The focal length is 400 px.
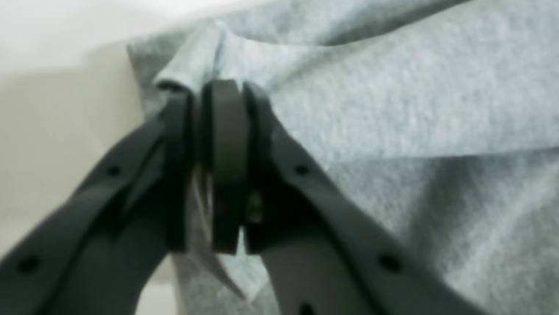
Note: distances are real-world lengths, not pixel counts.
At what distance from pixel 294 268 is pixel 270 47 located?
3.77 inches

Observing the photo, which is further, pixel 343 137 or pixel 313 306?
pixel 343 137

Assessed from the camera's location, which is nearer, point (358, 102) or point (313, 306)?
point (313, 306)

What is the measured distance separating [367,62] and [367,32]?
0.96 inches

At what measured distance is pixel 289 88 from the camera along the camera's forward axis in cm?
15.2

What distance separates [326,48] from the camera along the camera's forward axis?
0.536 ft

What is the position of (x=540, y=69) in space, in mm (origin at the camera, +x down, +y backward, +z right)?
(-34, -170, 99)

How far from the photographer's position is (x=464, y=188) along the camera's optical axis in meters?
0.174

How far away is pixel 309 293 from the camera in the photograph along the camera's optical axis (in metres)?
0.082

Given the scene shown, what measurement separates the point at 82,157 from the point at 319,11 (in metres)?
0.116

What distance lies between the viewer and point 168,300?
0.169 metres

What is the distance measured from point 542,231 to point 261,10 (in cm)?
14.5

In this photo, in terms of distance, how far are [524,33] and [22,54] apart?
0.660 ft

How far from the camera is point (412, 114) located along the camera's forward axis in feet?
0.523

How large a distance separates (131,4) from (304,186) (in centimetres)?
12.1

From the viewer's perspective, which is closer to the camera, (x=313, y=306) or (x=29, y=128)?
(x=313, y=306)

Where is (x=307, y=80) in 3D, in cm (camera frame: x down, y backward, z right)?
(-2.9, -15.3, 1.0)

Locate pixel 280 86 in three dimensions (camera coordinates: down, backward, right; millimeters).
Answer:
(-27, -153, 0)

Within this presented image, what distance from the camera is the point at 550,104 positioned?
17.0cm

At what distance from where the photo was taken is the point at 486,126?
166 mm

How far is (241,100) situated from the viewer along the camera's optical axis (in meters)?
0.098
